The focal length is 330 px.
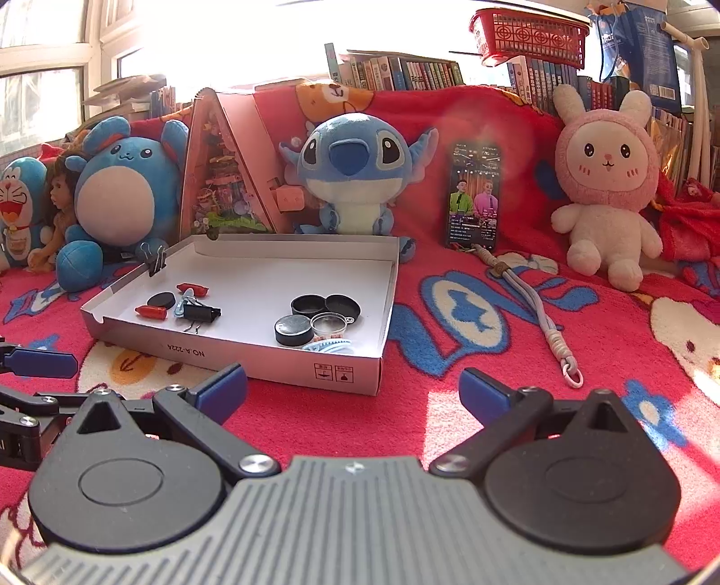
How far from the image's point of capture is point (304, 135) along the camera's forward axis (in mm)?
478

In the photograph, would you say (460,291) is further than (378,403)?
Yes

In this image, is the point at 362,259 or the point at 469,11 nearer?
the point at 362,259

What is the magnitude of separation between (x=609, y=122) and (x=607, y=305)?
9.77 inches

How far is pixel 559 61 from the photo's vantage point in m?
0.39

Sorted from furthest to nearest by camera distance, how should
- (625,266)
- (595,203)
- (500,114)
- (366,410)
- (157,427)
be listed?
(500,114)
(595,203)
(625,266)
(366,410)
(157,427)

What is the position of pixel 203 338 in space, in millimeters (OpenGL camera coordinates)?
(-110, -38, -224)

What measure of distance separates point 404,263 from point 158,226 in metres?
0.36

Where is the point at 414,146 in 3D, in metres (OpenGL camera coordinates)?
(0.083, 0.196, -0.436)

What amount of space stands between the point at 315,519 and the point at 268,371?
0.19 metres

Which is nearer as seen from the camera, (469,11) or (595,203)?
(595,203)

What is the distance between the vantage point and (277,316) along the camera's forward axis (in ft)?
1.01

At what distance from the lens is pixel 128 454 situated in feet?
0.16

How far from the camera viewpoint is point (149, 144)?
1.363 feet

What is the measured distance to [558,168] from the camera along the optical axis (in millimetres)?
400

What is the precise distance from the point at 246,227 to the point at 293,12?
0.56 m

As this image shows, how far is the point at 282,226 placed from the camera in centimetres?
44.8

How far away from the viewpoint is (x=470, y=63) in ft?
1.58

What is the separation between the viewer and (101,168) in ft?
1.23

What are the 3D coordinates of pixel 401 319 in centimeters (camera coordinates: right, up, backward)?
(4.2, -3.0, -30.4)

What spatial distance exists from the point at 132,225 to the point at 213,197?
13.3 centimetres

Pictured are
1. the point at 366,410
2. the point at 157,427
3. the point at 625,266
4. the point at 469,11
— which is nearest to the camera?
the point at 157,427

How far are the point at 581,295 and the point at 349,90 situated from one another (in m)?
0.43
